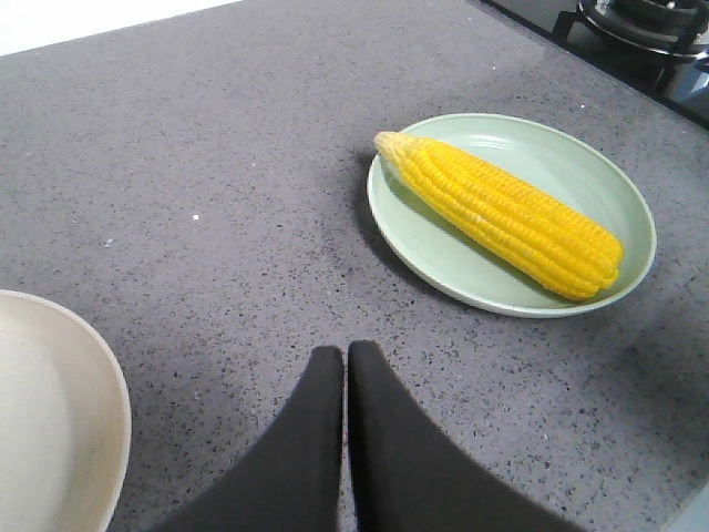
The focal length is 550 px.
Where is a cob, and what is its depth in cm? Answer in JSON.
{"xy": [513, 218], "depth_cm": 34.5}
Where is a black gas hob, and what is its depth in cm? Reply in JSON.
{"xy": [650, 43], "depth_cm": 59.2}
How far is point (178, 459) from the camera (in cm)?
27.4
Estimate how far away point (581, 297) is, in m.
0.335
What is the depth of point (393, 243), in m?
0.345
